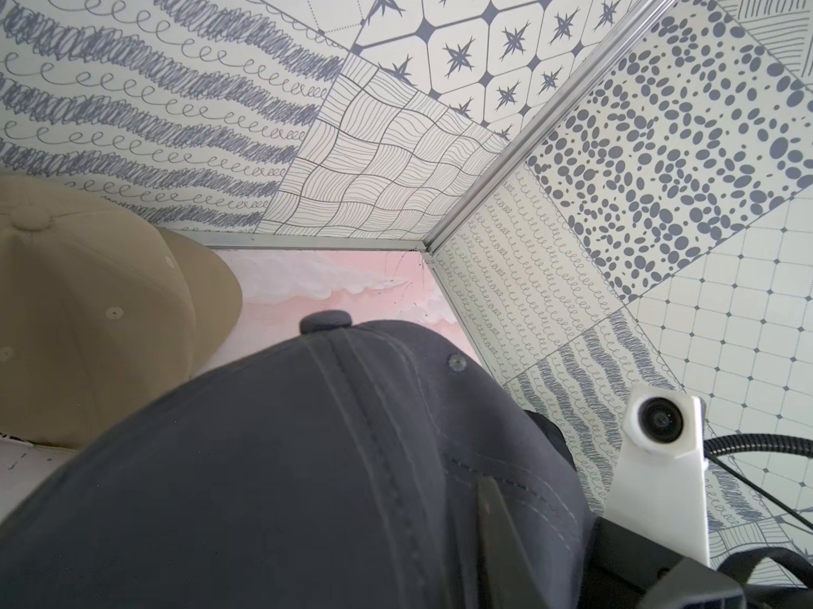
The gripper's remaining advance to be level with the tan cap is 15.2 centimetres.
To be in line with the tan cap, the fingertips should slide 24.4 centimetres to the left.
